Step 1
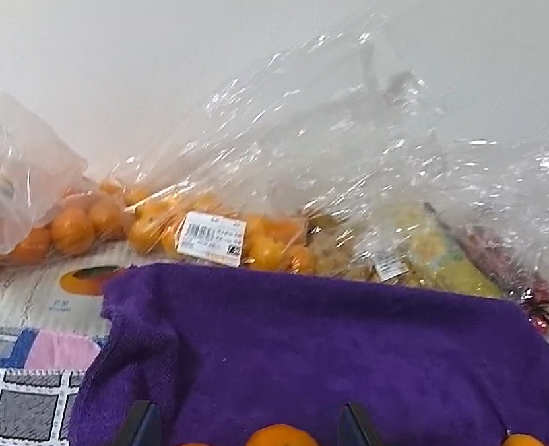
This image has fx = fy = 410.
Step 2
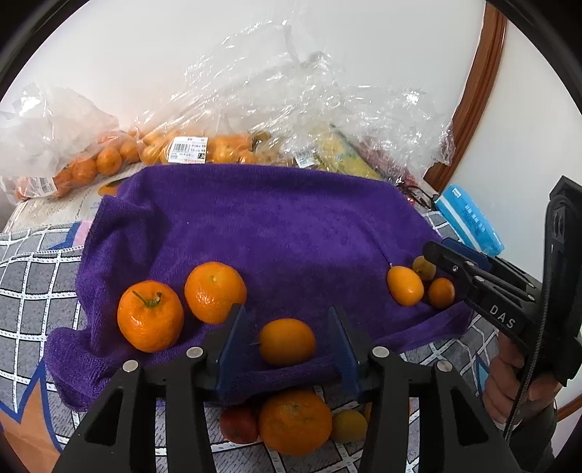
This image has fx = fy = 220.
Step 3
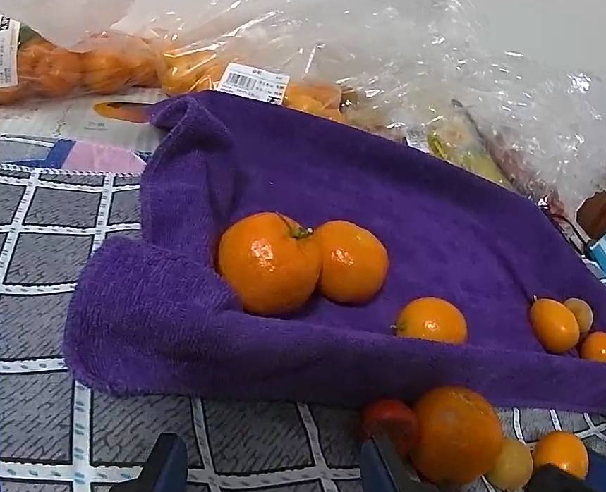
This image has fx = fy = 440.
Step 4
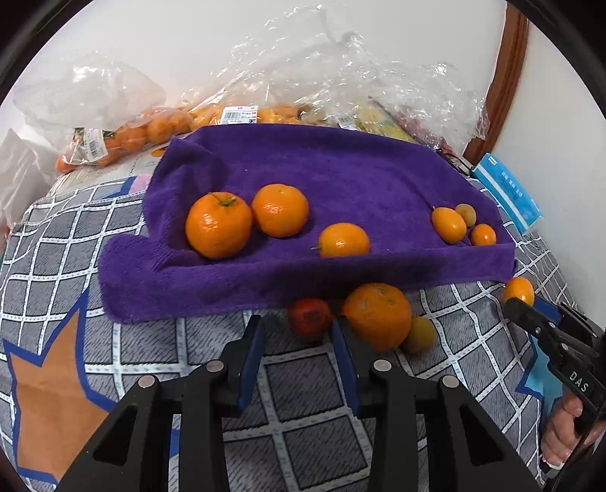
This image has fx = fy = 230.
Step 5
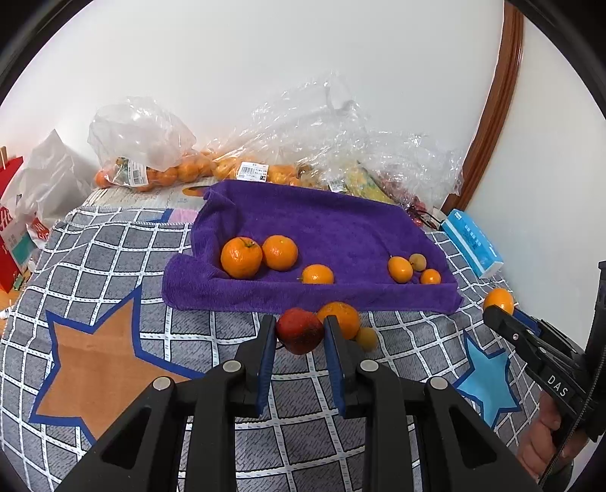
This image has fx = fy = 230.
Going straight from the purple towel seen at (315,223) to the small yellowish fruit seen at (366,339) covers 0.201m.
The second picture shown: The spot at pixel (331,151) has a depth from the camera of 0.296m.
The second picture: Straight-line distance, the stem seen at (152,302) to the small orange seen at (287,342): 0.078m.
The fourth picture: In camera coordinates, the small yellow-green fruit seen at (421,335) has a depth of 0.120m.
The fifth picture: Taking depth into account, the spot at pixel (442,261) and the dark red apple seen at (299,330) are 0.290m apart.
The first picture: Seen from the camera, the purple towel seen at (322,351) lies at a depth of 0.272m.
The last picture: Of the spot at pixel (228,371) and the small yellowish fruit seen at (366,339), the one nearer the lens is the spot at pixel (228,371).
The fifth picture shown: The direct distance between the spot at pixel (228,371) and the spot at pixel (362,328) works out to 0.167m.
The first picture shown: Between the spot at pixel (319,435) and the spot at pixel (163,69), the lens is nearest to the spot at pixel (319,435).
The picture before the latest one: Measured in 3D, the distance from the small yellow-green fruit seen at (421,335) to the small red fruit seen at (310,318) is 0.069m.
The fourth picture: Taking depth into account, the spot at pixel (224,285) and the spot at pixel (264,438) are 0.078m apart.
